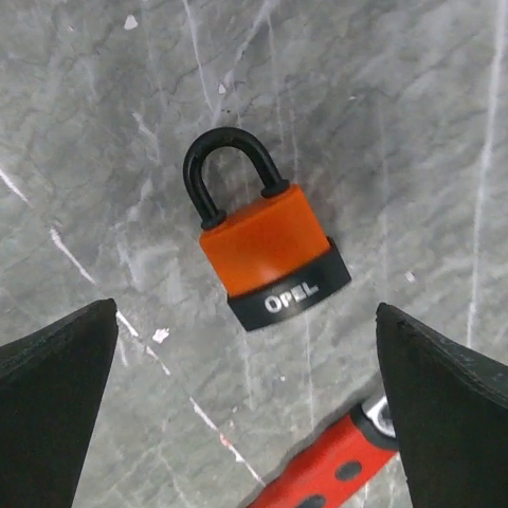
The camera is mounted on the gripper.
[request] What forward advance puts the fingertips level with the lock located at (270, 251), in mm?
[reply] 24
